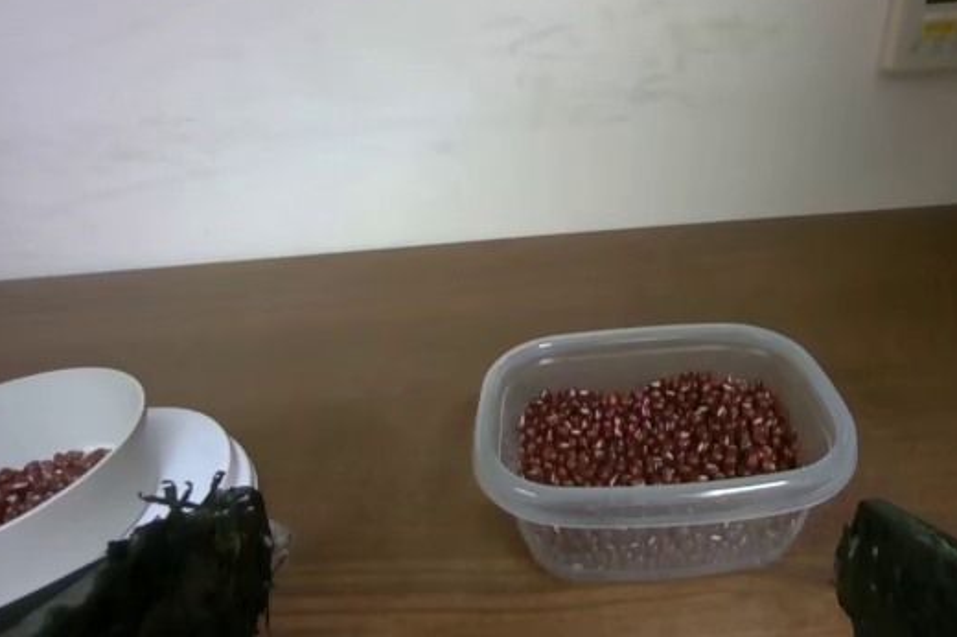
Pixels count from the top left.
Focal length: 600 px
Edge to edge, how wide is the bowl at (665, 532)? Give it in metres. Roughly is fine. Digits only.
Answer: 0.15
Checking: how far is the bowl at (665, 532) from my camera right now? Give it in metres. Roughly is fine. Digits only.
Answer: 0.24
